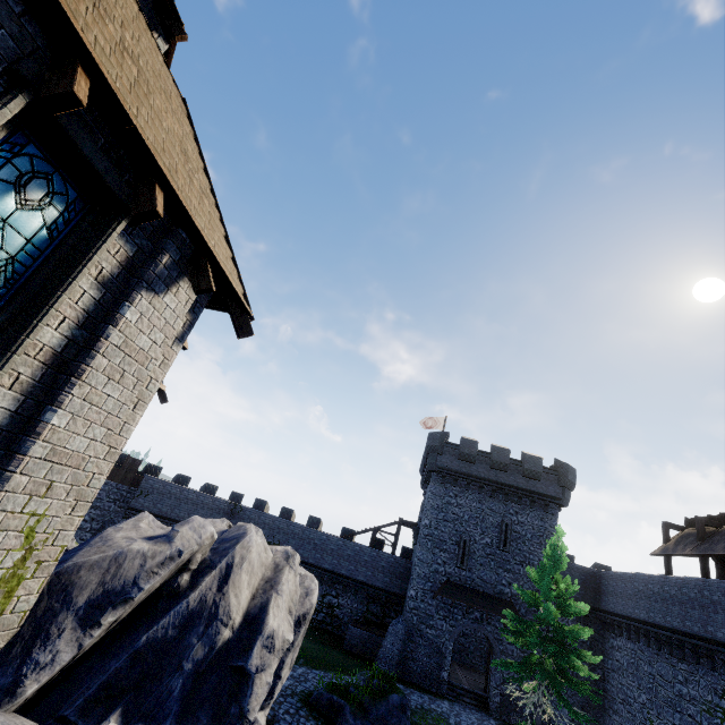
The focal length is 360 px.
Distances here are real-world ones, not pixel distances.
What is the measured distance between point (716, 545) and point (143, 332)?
27.2 meters

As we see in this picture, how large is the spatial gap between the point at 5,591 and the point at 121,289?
367 centimetres

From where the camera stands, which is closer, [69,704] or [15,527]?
[15,527]

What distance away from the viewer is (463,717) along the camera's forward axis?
2052cm

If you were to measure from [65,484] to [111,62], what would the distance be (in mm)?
4833

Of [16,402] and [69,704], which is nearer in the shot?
[16,402]

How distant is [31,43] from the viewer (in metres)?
3.36

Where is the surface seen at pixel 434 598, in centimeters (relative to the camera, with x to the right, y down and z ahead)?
(505, 1658, 2545)

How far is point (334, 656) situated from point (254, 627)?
73.4ft

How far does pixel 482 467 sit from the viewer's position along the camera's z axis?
29.6 metres

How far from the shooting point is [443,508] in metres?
28.9

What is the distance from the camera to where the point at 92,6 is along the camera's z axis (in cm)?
380

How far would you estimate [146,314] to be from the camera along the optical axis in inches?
198

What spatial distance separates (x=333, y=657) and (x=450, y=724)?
7464mm

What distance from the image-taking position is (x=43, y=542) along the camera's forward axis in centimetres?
430

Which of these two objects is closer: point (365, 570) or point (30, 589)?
point (30, 589)

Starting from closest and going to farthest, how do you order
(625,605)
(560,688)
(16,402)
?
(16,402), (560,688), (625,605)

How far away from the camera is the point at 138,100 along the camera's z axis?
14.3ft

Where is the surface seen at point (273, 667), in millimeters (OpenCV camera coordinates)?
(-1461, 5017, 5957)

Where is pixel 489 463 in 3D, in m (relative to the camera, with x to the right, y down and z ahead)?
(10.44, 8.30, 29.69)

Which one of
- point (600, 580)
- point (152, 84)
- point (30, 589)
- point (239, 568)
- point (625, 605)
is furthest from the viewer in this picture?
point (600, 580)

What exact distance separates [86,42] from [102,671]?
24.4 ft

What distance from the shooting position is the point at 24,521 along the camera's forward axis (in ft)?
13.2
